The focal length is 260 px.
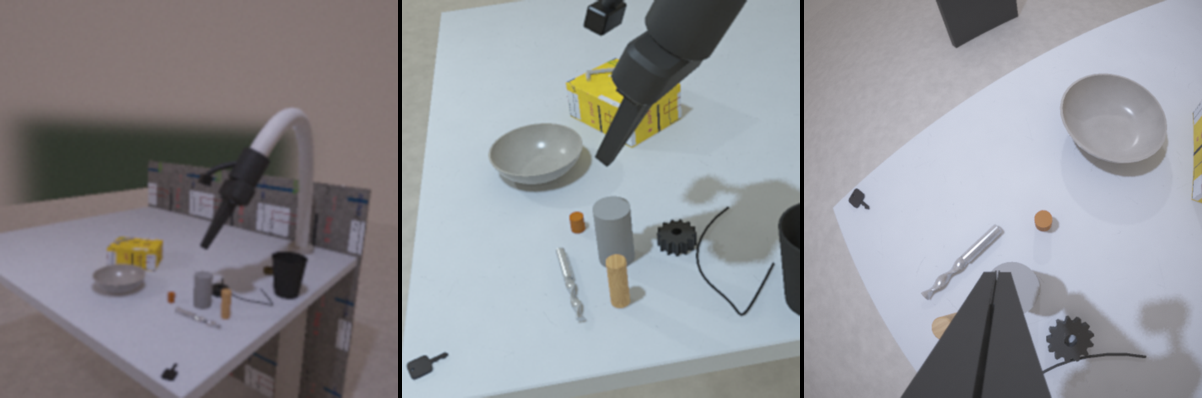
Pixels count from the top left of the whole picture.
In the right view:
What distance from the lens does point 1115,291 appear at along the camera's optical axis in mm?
248

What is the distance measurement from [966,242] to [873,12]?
282.7cm

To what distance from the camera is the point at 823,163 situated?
1308mm

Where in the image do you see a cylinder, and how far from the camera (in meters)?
(1023,283), 0.195 meters

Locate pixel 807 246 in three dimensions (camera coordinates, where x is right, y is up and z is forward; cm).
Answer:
(-110.1, -26.3, 114.8)

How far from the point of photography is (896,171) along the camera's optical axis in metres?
0.338

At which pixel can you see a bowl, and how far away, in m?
(1113,118), 0.310 m

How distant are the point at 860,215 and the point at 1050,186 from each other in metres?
0.260

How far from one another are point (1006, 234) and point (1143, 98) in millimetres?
248

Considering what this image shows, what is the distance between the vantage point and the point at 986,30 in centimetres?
143.4

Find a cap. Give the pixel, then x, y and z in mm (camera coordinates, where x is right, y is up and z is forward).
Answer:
[1043, 220], at (41, -23, 263)

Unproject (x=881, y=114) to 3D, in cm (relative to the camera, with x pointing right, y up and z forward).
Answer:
(-71.0, 48.9, 134.0)

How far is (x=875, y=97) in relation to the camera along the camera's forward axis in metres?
1.404

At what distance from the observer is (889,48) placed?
1.575 metres

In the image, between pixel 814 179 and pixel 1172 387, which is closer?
pixel 1172 387

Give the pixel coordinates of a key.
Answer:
[858,199]

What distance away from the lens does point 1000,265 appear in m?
0.202

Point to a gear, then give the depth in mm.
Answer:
[1073,346], 220 mm

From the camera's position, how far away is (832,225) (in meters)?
1.157

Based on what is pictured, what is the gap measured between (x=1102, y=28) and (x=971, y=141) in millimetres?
326
